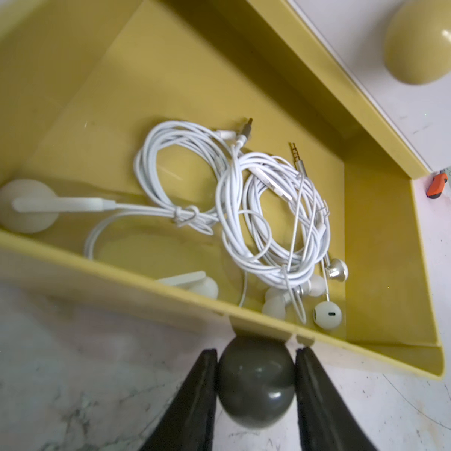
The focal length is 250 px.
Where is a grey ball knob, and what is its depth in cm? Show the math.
Pixel: (255, 376)
Edge pixels: (216, 382), (293, 382)
Size in pixels = 293 − 216 = 77 px
Real size ≈ 2.5 cm
Distance = focal length × real size / size in pixels = 250 × 2.5 / 77 = 8.1 cm
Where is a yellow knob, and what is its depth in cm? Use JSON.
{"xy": [430, 32], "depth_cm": 8.5}
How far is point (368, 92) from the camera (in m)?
0.12
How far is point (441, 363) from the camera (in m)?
0.14
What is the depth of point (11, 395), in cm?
7.6
